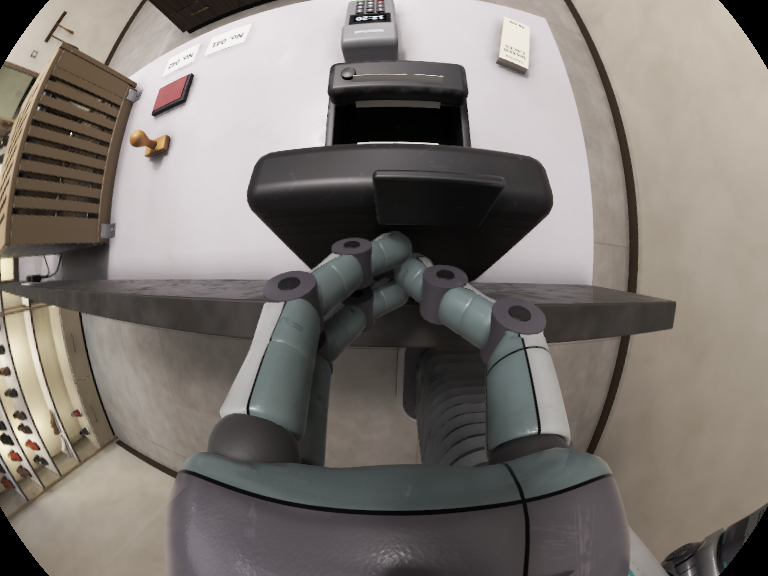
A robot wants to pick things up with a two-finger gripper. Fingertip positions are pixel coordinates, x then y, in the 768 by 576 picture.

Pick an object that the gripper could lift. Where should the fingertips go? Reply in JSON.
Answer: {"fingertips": [[140, 154], [145, 130]]}

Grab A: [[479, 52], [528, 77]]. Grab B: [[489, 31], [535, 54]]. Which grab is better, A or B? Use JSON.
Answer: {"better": "B", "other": "off_balance"}

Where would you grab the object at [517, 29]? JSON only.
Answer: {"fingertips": [[493, 37], [531, 53]]}

